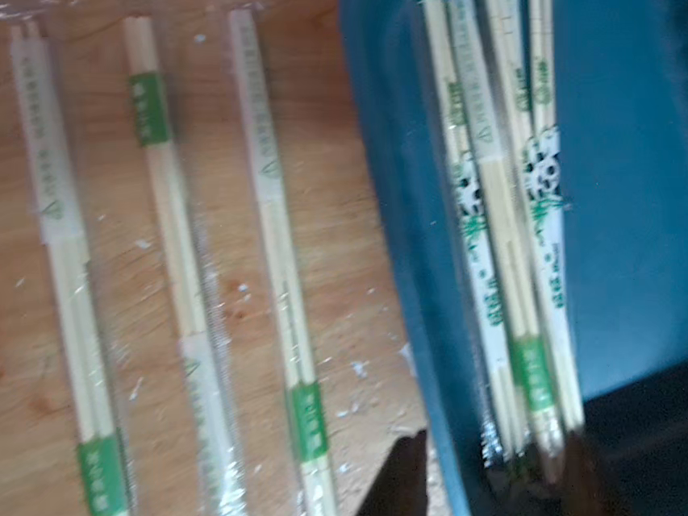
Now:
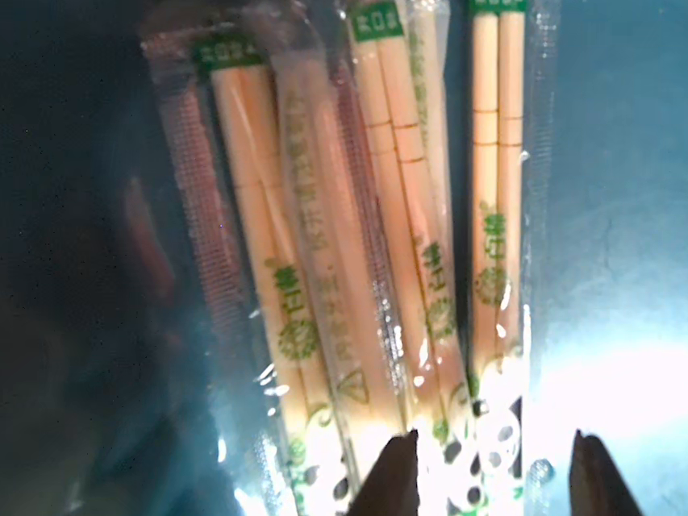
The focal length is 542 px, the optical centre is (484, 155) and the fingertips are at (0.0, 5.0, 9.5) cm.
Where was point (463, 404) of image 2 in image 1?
[532, 147]
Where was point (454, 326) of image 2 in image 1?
[527, 116]
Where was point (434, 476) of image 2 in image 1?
[521, 179]
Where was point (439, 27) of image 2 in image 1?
out of view
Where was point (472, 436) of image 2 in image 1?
[537, 166]
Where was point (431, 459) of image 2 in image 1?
[519, 171]
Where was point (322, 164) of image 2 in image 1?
[469, 36]
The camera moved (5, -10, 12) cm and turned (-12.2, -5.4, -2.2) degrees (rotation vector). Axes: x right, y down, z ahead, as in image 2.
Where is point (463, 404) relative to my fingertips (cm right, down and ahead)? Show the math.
In image 1: (532, 147)
Lens distortion: small
Corrected for the turn = (532, 147) rotated by (12.2, 5.4, 2.2) degrees = (589, 31)
Parallax in y = 31 - 404 = -373 px
Pixels from centre = 31 - 155 = -124 px
Depth = (focal length * move down - pixels from centre * move ahead) / parallax = (542 * (-10) - (-124) * 12) / (-373) = (-5420 - (-1488)) / (-373) = -3932 / (-373) = 10.5 cm
Right of the camera ≈ -0.4 cm
Down from the camera ≈ 4.5 cm
Offset = (right, down, depth) - fingertips = (-0.4, 4.5, 10.5) - (0.0, 5.0, 9.5) = (-0.4, -0.5, 1.0) cm
Between the fingers? maybe
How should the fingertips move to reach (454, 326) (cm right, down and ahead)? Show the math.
In image 1: (527, 116)
Lens distortion: small
Corrected for the turn = (527, 116) rotated by (12.2, 5.4, 2.2) degrees = (586, -2)
Parallax in y = -2 - 326 = -328 px
Pixels from centre = -2 - 155 = -157 px
Depth = (focal length * move down - pixels from centre * move ahead) / parallax = (542 * (-10) - (-157) * 12) / (-328) = (-5420 - (-1884)) / (-328) = -3536 / (-328) = 10.8 cm
Right of the camera ≈ -0.6 cm
Down from the camera ≈ 3.2 cm
Offset = (right, down, depth) - fingertips = (-0.6, 3.2, 10.8) - (0.0, 5.0, 9.5) = (-0.6, -1.8, 1.3) cm
Between the fingers? no
